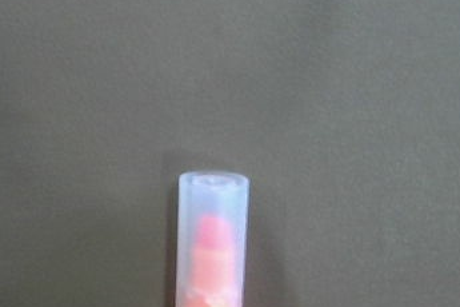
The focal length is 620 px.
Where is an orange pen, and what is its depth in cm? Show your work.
Pixel: (214, 196)
Endpoints: (176, 300), (241, 302)
Apparent size = √((241 − 176)² + (302 − 300)²) = 65 px
Actual size ≈ 1.5 cm
Distance = focal length × actual size / apparent size = 620 × 1.5 / 65 = 14.3 cm
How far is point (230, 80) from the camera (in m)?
0.144
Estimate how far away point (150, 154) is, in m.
0.146
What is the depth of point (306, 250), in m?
0.148
